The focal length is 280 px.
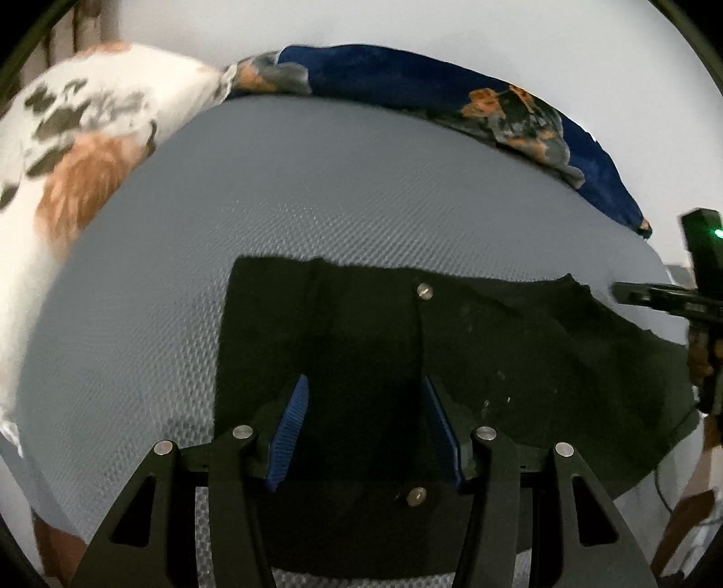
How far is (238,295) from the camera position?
0.15 meters

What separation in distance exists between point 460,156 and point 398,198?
0.556 ft

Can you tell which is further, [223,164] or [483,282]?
[223,164]

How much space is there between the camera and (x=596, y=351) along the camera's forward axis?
7.25 inches

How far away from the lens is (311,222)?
0.21m

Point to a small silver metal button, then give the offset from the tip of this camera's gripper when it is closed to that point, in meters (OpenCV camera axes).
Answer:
(424, 291), offset (0.039, -0.044, 0.043)

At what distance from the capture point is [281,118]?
1.006 feet

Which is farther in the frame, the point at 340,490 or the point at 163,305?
the point at 163,305

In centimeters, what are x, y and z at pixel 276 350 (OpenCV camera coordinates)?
(-4.4, 2.3, 13.9)

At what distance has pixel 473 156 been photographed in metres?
0.34

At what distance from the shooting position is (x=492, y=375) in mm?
158

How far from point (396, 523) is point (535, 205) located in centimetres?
39.5

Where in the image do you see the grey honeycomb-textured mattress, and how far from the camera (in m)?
(316, 199), 0.230 m

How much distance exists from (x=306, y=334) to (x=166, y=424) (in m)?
0.10

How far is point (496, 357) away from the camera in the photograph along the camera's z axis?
6.48 inches

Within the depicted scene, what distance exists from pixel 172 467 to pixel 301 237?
0.587 feet

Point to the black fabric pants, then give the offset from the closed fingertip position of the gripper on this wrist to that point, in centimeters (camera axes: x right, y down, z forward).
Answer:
(452, 362), offset (5.3, -0.2, 2.5)

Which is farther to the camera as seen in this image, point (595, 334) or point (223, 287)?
point (595, 334)

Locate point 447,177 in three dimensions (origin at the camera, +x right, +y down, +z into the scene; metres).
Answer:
(0.100, -0.151, 0.292)

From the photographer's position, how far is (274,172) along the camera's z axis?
0.24 metres
